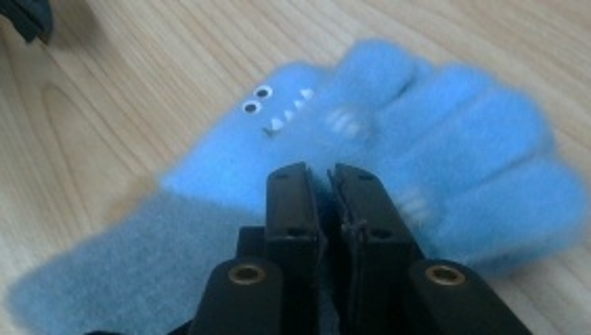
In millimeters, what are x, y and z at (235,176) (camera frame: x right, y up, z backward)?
(-14, -2, -107)

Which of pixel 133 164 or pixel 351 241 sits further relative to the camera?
pixel 133 164

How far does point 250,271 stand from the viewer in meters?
0.07

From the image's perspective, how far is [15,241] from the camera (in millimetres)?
138

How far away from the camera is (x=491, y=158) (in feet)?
0.39

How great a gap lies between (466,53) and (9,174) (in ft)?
0.52

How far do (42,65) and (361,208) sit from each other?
5.57 inches

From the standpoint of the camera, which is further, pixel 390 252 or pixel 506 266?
pixel 506 266

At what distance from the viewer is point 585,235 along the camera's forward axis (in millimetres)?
128

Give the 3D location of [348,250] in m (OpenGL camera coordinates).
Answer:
(0.009, -0.014, -0.079)

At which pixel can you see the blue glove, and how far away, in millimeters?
(436, 130), 105 millimeters

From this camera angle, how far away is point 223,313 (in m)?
0.06

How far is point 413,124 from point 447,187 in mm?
18

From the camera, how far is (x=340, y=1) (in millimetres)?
169

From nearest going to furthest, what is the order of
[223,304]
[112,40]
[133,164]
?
1. [223,304]
2. [133,164]
3. [112,40]

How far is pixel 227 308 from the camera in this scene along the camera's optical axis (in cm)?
6.3

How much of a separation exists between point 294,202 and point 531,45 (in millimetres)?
114

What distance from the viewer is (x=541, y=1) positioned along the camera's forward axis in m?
0.16
